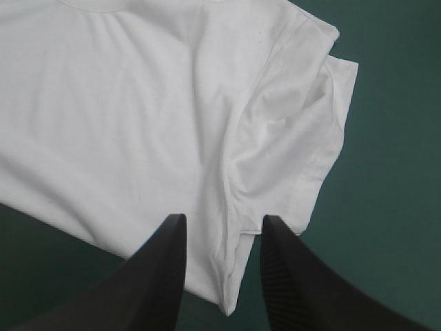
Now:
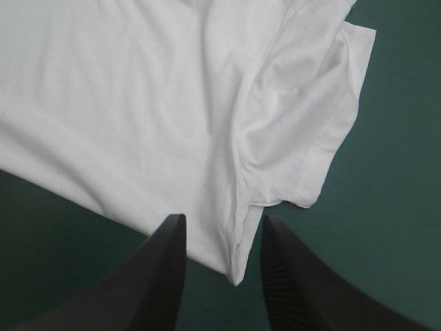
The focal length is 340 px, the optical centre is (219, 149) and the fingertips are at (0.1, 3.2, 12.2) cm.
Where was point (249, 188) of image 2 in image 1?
[240, 216]
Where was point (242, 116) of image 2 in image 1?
[232, 146]
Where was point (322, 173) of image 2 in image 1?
[311, 201]
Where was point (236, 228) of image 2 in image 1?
[228, 257]
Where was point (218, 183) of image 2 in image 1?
[210, 212]
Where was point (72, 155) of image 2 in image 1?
[65, 185]
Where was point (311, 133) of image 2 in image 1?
[300, 161]
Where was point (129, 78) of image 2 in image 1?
[122, 110]
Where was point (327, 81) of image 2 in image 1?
[313, 111]
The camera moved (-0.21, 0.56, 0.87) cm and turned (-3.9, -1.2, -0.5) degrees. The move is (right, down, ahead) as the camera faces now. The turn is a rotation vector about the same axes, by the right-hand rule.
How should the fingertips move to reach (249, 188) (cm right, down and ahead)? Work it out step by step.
Same point in image 1: (240, 216)
Lens distortion: small
Without the rotation = (240, 216) rotated by (3.9, 1.2, 0.5) degrees = (246, 193)
Shift in y = 193 - 188 = 5 px, too small to triangulate
Depth by eye ≈ 30.2 cm
Right of the camera = (x - centre x) × depth / focal length = (249 - 219) × 30.2 / 340 = 2.7 cm
Down from the camera = (y - centre y) × depth / focal length = (188 - 149) × 30.2 / 340 = 3.5 cm
Offset = (right, down, depth) - fingertips = (2.7, 3.5, 30.2) - (0.1, 3.2, 12.2) = (2.6, 0.3, 18.0) cm
Between the fingers? no
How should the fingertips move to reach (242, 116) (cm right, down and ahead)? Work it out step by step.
Same point in image 1: (232, 146)
Lens distortion: small
Without the rotation = (232, 146) rotated by (3.9, 1.2, 0.5) degrees = (239, 123)
Shift in y = 123 - 116 = 7 px, too small to triangulate
Depth by eye ≈ 30.9 cm
Right of the camera = (x - centre x) × depth / focal length = (242 - 219) × 30.9 / 340 = 2.1 cm
Down from the camera = (y - centre y) × depth / focal length = (116 - 149) × 30.9 / 340 = -3.0 cm
Offset = (right, down, depth) - fingertips = (2.1, -3.0, 30.9) - (0.1, 3.2, 12.2) = (2.0, -6.2, 18.7) cm
Between the fingers? no
